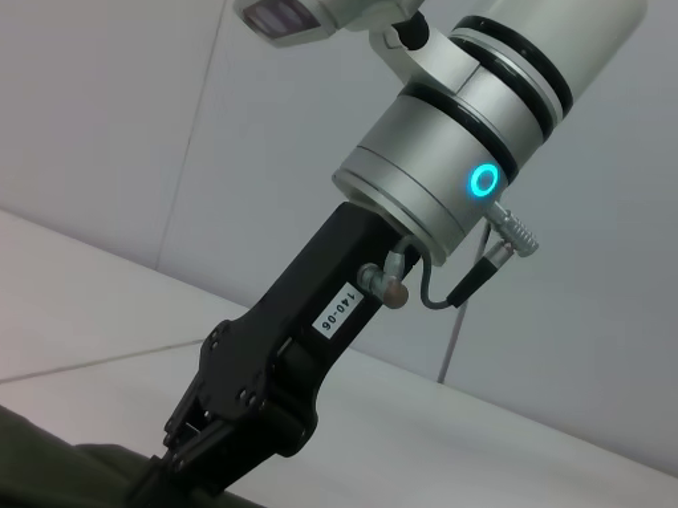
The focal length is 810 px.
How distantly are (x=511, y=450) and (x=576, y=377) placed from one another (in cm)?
14.5

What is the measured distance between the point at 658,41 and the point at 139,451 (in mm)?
598

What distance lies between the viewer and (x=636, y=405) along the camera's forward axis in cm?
79.6

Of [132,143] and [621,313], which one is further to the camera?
[132,143]

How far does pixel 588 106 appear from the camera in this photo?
0.794m

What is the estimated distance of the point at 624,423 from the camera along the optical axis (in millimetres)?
800

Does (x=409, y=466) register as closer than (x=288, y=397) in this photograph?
No

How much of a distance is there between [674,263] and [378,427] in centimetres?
33.7

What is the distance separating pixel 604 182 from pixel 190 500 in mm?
552

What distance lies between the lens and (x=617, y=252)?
794 millimetres

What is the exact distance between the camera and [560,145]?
80.6 cm

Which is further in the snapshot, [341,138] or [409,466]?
[341,138]

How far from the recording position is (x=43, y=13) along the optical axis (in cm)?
102.9

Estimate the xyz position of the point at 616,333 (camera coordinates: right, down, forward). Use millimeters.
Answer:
(273, 79, 799)

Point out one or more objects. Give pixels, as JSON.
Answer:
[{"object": "cloth", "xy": [17, 480]}]

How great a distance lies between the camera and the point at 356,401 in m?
0.720

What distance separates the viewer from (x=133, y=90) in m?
0.990

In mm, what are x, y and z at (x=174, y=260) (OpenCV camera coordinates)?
(-199, 8, 982)
